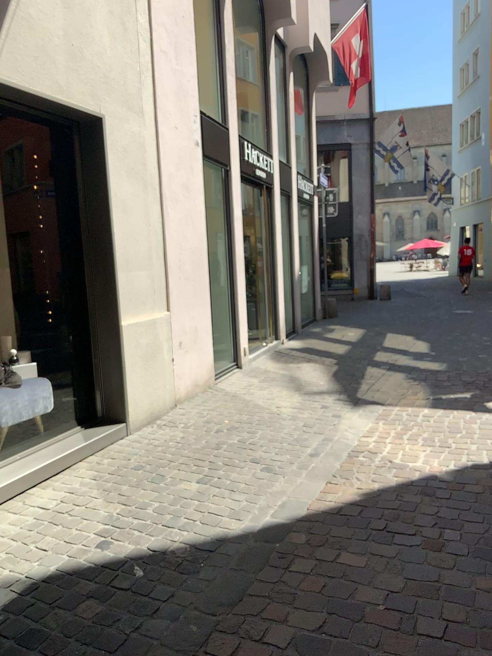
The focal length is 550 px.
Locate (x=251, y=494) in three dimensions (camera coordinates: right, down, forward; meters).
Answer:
(0.02, 0.95, 3.10)

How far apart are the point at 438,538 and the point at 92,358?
105 inches

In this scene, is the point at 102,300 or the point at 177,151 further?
the point at 177,151

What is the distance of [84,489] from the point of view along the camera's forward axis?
3.23 meters

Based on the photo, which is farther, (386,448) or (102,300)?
(102,300)

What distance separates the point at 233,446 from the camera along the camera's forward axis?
3.81 meters

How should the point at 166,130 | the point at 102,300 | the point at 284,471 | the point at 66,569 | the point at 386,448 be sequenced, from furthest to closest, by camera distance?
the point at 166,130
the point at 102,300
the point at 386,448
the point at 284,471
the point at 66,569

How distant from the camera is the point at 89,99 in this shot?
380cm

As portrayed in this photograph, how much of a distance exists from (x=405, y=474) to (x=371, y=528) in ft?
2.36

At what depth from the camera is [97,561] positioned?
250cm

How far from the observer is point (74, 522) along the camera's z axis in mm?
2840

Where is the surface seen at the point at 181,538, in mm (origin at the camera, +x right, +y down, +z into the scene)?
(-317, 1031, 2684)

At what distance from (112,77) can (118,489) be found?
2.93 meters

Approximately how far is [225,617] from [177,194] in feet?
12.2

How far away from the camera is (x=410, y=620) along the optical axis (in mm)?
2000

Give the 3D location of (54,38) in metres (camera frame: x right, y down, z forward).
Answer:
(-1.21, -1.80, 3.45)

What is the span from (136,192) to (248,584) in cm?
316

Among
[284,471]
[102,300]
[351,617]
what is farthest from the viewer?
[102,300]

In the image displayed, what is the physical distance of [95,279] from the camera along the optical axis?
4.00 metres

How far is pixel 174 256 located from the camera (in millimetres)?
4855

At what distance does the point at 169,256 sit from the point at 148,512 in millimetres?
2455

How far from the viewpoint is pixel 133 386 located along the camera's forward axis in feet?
14.3
